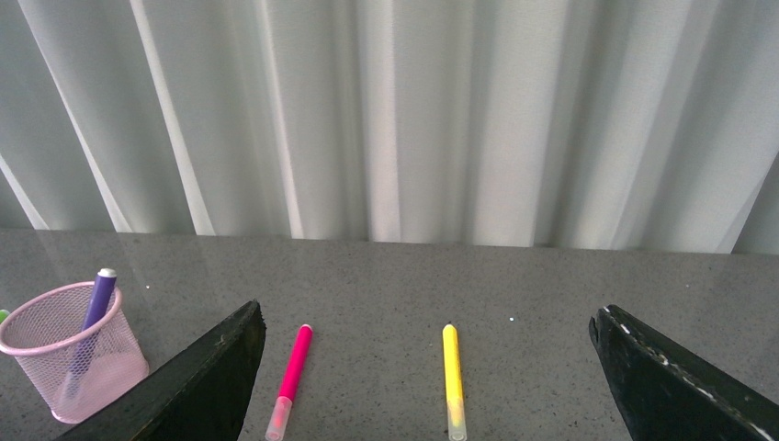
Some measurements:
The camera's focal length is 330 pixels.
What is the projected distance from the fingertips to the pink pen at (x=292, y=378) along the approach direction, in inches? About 5.5 in.
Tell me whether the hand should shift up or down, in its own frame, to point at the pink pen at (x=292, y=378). Down.
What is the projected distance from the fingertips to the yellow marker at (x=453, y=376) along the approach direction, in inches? About 5.5 in.
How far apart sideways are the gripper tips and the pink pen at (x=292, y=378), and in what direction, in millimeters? Left: 109 mm.
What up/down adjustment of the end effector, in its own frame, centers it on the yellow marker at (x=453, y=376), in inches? Down: 9.1 in.
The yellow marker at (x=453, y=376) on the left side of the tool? No.
